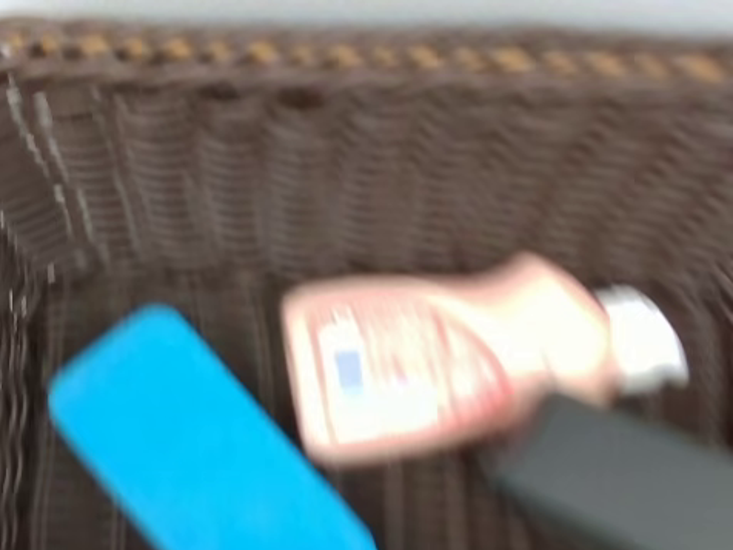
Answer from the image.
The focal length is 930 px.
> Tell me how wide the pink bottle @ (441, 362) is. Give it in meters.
0.049 meters
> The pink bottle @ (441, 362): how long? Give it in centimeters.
11.4 centimeters
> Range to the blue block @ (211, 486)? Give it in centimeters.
27.1 centimeters
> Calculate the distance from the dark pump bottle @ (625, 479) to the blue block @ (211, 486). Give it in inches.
4.4 inches
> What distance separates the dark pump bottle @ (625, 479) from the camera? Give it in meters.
0.230 meters
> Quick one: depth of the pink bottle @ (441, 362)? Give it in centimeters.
27.2 centimeters
